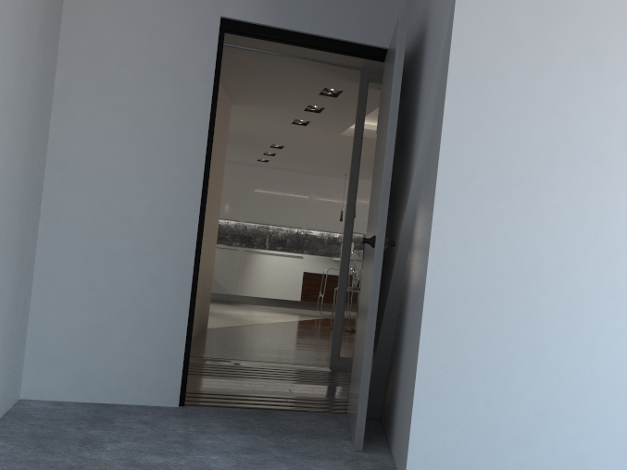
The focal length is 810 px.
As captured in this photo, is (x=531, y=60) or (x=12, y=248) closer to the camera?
(x=531, y=60)

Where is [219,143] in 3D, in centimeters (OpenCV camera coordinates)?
(-94, -93, 866)

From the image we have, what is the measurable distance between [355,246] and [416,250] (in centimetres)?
325

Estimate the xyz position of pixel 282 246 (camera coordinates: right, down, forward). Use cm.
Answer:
(-56, 22, 1558)

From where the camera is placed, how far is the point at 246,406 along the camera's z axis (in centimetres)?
461

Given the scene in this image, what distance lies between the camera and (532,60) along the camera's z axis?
3152 mm

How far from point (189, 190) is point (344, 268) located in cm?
259

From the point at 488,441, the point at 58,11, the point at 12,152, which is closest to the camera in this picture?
the point at 488,441

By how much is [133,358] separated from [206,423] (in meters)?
0.59

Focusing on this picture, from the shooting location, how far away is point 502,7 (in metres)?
3.16

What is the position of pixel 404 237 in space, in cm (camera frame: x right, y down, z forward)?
(44, 1, 390)

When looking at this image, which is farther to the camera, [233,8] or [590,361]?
[233,8]

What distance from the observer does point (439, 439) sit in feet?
10.2

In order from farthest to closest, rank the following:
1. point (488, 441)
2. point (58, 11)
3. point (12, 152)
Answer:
point (58, 11), point (12, 152), point (488, 441)

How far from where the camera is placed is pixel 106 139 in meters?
4.39

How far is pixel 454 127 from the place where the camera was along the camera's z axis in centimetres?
314

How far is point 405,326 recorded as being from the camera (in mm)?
3726

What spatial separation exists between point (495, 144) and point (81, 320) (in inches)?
93.8

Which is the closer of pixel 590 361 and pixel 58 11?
pixel 590 361

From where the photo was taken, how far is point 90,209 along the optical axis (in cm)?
438

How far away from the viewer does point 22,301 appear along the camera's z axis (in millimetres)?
4087

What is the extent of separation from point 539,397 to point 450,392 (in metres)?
0.36

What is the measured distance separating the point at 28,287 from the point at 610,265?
278cm
